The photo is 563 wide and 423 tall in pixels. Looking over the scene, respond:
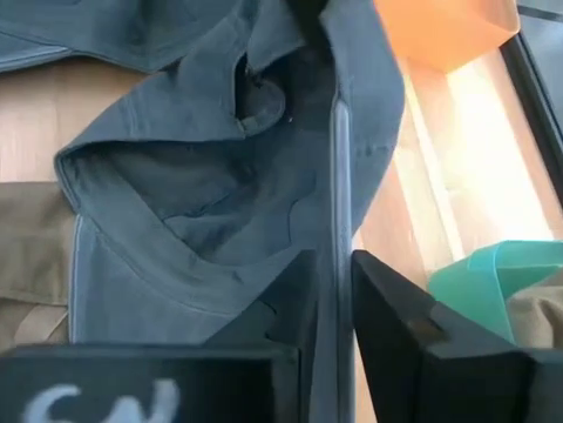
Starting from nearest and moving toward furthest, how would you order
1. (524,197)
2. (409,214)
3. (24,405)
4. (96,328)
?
(24,405) → (96,328) → (409,214) → (524,197)

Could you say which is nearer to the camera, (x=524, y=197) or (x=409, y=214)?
(x=409, y=214)

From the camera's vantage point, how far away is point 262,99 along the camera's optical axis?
195 millimetres

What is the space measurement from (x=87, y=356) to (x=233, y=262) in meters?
0.156

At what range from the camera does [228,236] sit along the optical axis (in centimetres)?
19.8

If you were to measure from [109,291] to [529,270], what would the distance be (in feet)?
0.851

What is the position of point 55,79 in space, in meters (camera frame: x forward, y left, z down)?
(0.233, 0.136, -0.079)

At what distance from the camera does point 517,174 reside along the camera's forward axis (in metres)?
0.360

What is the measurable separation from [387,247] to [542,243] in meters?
0.101

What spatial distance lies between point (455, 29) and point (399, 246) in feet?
0.610

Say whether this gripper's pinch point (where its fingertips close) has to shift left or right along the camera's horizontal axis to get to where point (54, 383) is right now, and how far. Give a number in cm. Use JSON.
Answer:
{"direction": "left", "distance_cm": 3.6}

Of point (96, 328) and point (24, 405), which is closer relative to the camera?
point (24, 405)

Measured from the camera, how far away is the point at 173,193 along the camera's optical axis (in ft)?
0.680

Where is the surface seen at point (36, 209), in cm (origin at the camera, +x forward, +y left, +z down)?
(19.2, 12.0, -0.1)

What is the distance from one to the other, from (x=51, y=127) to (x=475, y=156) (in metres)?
0.337

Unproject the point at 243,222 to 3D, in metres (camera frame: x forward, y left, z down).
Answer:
(0.197, 0.019, 0.006)

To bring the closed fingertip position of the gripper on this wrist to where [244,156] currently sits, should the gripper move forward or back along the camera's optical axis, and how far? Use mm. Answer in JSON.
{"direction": "forward", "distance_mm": 100}

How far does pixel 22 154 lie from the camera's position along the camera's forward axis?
0.213m

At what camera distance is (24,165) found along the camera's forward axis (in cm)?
21.2

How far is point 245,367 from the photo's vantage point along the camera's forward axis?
3.5 cm

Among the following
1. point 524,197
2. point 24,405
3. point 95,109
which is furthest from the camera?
point 524,197

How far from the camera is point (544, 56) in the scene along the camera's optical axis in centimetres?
203.8

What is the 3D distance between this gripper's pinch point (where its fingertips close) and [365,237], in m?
0.173

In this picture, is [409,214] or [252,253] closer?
[252,253]

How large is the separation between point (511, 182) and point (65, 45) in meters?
0.377

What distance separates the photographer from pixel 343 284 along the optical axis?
9.5cm

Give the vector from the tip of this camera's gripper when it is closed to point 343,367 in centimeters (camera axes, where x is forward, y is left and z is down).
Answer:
(-1.9, 0.0, 1.9)
